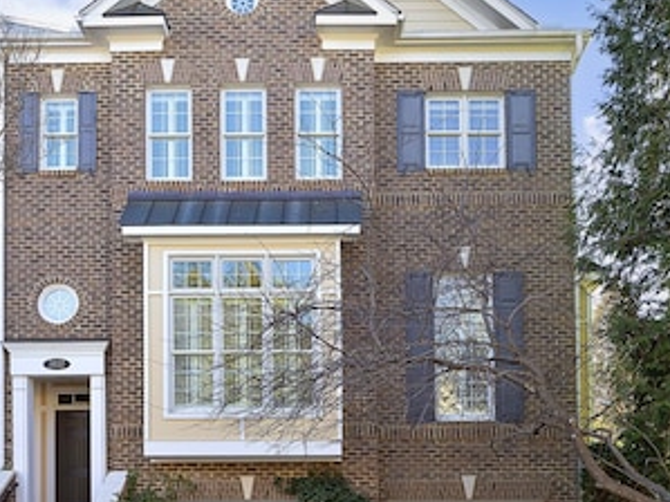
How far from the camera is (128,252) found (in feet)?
54.3

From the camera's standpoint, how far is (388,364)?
11246mm

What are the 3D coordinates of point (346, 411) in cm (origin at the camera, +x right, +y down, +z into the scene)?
(16, 229, 1637)

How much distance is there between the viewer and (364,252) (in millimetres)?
16607

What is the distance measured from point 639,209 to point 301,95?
5.99 meters

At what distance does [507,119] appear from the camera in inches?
687

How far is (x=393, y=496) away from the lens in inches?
651

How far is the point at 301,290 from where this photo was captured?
15.4 meters

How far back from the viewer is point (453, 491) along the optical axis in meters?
16.6

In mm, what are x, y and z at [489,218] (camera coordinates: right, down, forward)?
(2199, -457, 16607)

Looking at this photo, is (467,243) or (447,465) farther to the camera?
(447,465)

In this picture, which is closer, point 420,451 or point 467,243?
point 467,243

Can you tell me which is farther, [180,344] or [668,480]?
[180,344]

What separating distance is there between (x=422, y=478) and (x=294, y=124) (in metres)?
5.48

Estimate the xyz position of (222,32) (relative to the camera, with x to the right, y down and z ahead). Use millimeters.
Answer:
(-1651, -3201, 17035)

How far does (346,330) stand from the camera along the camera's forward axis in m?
15.1

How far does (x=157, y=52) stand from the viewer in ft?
55.4

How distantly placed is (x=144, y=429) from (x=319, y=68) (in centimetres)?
581

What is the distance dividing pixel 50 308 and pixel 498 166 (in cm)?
695

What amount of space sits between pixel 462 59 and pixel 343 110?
6.84ft

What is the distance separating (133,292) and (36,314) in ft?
4.90
